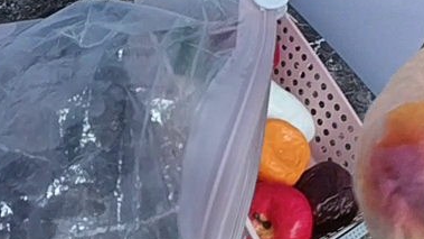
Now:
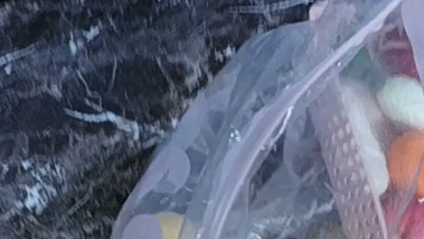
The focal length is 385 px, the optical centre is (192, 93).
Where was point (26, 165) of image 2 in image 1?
out of view
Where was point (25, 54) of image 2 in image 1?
out of view
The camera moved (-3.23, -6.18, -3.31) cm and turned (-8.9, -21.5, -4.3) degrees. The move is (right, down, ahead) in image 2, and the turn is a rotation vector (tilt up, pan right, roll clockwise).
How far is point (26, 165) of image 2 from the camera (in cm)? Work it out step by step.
Match in image 1: out of view, so can't triangulate
Depth by eye ≈ 34.8 cm
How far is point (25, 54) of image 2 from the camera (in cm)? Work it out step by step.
Match in image 1: out of view, so can't triangulate
Depth by eye ≈ 40.0 cm
